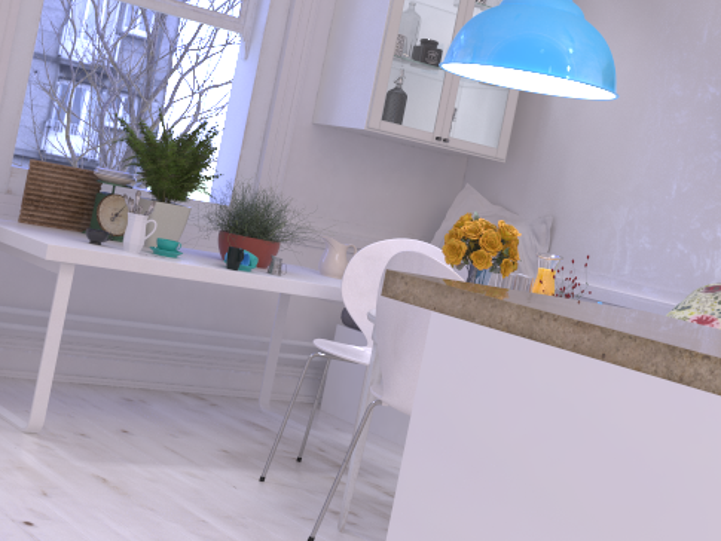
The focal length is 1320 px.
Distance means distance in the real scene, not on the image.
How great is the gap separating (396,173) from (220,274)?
186 cm

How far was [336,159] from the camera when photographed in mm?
5935

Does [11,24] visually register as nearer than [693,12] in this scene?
Yes

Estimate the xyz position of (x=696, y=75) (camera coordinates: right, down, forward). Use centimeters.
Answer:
(136, -79, 540)

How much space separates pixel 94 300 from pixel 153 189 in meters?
0.74

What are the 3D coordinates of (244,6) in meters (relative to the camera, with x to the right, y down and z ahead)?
(-0.50, -1.15, 5.67)

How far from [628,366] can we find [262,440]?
3.24 m

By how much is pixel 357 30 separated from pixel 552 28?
1.83m

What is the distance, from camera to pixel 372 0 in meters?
5.58

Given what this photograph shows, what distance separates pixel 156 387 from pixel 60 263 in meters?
1.42

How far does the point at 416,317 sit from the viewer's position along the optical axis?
3374mm

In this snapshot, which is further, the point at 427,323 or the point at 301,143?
the point at 301,143

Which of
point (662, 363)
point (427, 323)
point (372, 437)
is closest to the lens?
point (662, 363)

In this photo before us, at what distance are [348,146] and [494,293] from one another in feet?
12.8

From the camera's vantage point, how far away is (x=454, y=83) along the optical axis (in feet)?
18.9

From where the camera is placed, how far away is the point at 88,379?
5.29 metres

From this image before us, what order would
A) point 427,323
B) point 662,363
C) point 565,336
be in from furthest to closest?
1. point 427,323
2. point 565,336
3. point 662,363

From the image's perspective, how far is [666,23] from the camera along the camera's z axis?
5547 mm

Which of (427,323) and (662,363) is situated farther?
(427,323)

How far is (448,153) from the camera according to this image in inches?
246

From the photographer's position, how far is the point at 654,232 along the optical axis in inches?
215

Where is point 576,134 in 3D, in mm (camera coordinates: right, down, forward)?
(950, -603, 5873)

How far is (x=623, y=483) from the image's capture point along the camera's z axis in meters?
1.77
